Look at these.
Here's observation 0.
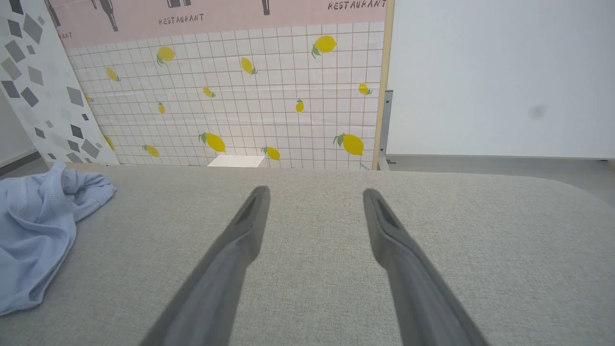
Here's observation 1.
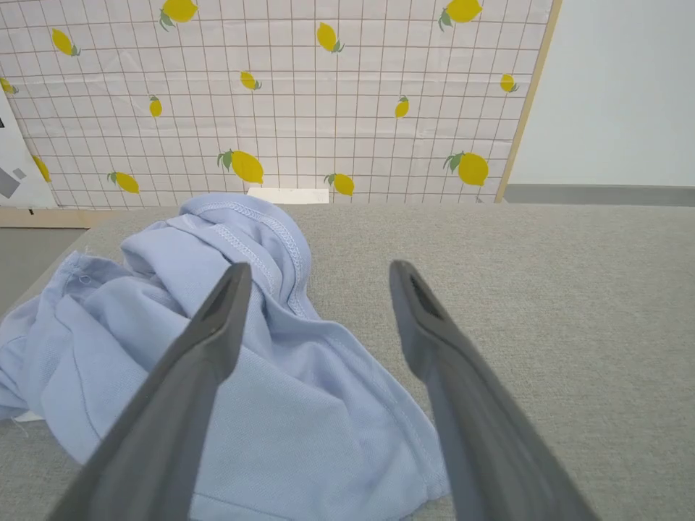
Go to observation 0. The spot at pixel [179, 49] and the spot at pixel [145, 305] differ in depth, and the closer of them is the spot at pixel [145, 305].
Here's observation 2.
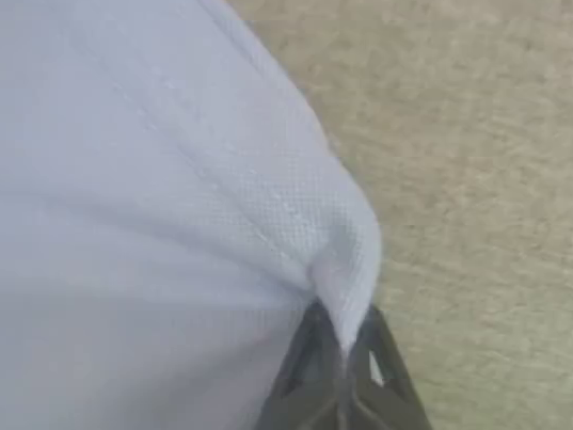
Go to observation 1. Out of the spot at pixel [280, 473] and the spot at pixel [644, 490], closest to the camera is the spot at pixel [280, 473].
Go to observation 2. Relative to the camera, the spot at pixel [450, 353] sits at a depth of 101 millimeters.
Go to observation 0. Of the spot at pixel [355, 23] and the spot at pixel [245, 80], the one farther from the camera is the spot at pixel [245, 80].
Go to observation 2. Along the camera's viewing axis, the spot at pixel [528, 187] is 101 millimeters out.
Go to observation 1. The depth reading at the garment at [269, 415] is 174 millimeters.
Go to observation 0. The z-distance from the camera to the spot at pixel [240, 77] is 808 millimeters.
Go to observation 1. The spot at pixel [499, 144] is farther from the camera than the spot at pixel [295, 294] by 611 millimeters.
